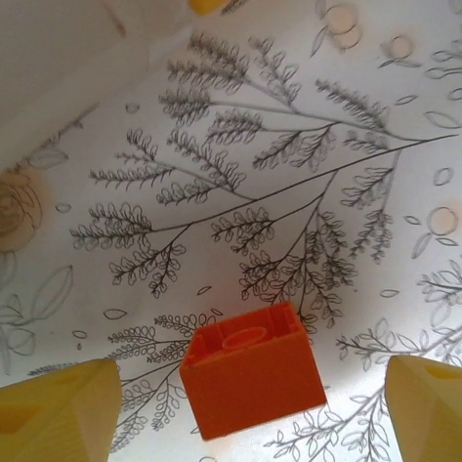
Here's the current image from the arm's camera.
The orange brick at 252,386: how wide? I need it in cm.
That'd be about 3.1 centimeters.

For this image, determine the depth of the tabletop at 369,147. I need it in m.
Its depth is about 0.117 meters.

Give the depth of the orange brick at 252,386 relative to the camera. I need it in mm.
90 millimeters.

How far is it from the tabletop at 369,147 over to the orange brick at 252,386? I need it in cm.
About 7.8 centimeters, straight-line.

